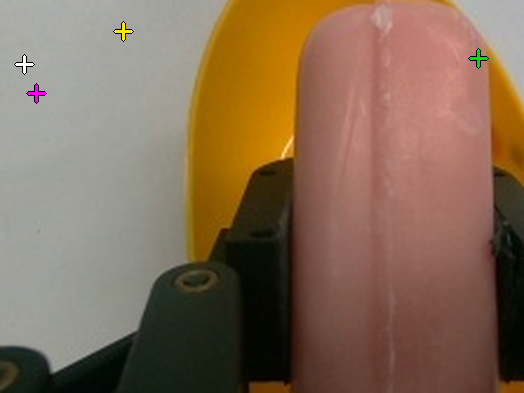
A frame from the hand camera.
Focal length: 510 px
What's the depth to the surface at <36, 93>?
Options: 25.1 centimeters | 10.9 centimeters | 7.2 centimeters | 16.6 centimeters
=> 16.6 centimeters
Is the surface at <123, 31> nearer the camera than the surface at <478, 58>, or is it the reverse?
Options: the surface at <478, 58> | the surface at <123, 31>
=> the surface at <478, 58>
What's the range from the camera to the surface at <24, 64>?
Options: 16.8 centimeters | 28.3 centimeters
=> 16.8 centimeters
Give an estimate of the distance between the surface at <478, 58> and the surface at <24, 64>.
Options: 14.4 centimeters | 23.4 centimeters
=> 14.4 centimeters
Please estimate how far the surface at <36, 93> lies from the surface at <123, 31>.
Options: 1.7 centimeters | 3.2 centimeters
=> 3.2 centimeters
